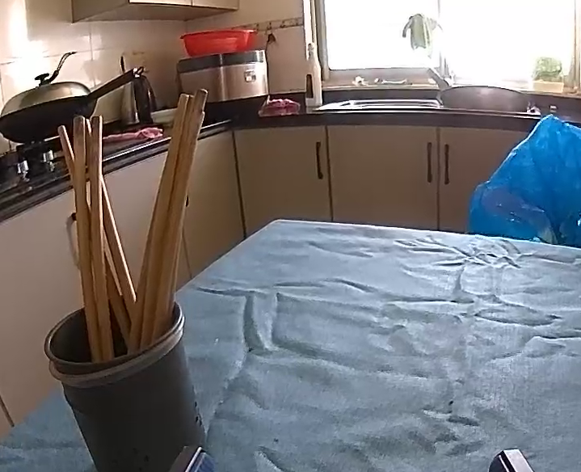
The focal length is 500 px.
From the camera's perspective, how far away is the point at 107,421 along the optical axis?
0.236 meters

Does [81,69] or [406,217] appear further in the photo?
[81,69]

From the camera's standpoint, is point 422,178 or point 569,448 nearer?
point 569,448

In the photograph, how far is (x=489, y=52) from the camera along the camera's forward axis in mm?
1889

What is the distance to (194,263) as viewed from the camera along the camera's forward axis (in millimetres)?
1620

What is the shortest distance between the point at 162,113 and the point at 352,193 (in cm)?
80.8

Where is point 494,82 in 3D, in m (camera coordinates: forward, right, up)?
(1.913, 0.834, 0.680)

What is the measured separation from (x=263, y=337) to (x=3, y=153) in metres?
1.453

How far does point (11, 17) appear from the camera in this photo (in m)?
1.401

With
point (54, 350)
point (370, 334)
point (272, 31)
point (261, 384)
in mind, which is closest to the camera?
point (54, 350)

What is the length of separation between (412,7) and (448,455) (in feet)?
6.910

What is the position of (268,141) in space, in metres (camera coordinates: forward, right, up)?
(1.736, -0.080, 0.334)

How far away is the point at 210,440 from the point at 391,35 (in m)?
2.101

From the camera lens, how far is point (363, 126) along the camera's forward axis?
1583 millimetres

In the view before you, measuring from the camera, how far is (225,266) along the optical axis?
0.585 meters

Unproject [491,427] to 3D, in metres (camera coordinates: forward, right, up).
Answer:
(0.289, 0.132, -0.123)

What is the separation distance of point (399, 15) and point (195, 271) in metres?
1.398

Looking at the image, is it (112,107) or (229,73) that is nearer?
(229,73)

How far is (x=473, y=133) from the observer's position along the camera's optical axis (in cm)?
144.3

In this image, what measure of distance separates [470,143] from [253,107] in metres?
0.802

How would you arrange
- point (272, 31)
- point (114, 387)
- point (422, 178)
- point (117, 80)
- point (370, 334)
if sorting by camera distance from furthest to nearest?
point (272, 31) → point (422, 178) → point (117, 80) → point (370, 334) → point (114, 387)

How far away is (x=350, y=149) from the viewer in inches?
63.91

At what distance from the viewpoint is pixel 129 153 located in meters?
1.297
